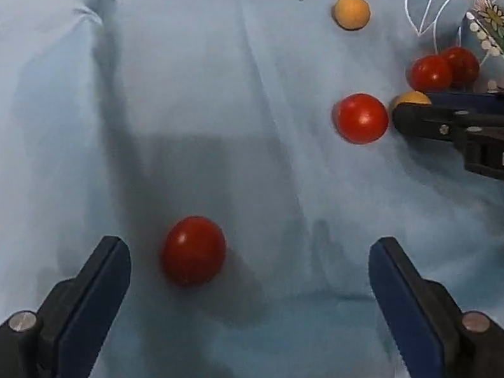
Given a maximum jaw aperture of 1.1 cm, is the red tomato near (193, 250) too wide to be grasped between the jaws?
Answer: Yes
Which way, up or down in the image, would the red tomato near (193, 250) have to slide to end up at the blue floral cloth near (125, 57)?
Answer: Up
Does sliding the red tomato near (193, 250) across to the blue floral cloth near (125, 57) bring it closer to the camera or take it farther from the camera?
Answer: Farther
